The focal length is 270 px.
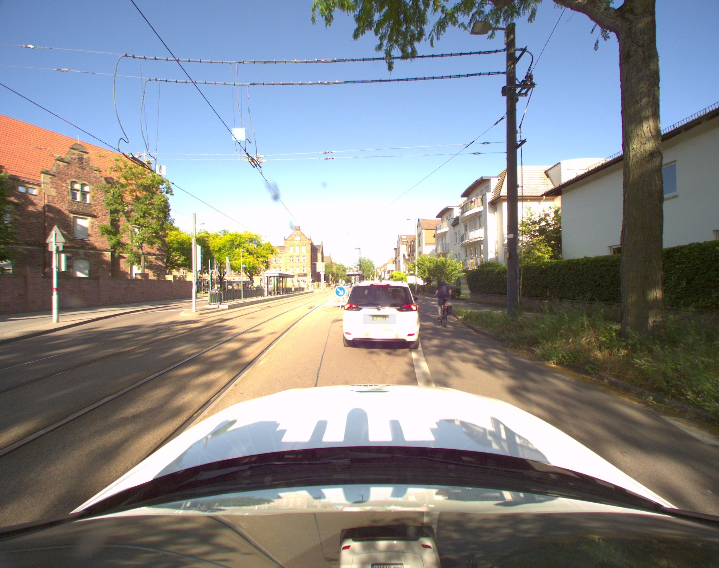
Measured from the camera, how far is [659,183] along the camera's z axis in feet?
14.6

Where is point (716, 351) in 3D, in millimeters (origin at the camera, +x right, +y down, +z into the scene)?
(4623, 900, 3535)

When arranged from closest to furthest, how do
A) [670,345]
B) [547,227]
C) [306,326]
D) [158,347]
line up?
1. [670,345]
2. [158,347]
3. [306,326]
4. [547,227]

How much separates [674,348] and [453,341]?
3943 mm

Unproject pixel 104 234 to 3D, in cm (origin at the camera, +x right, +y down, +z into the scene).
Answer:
(-2937, -534, 3035)

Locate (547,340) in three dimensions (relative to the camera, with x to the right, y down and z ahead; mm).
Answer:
(3842, 1196, 5651)

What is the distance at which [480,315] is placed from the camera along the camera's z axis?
10.4 meters

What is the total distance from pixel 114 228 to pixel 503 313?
4443 centimetres

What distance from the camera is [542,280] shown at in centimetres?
1152

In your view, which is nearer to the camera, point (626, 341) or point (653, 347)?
point (653, 347)

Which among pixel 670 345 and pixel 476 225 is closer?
pixel 670 345

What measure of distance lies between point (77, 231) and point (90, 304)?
725 inches

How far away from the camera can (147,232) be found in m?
31.3

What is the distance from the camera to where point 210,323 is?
11.4 m

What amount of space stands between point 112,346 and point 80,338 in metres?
2.35

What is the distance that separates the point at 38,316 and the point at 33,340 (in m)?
8.13

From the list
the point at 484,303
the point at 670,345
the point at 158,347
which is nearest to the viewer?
the point at 670,345

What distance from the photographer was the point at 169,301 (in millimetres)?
26536

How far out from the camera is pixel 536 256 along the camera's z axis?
16.4 meters

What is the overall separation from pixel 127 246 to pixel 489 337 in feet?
127

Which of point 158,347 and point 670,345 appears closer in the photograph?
point 670,345

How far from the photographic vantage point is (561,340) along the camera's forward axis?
5.50 m

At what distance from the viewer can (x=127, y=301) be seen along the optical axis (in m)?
22.8
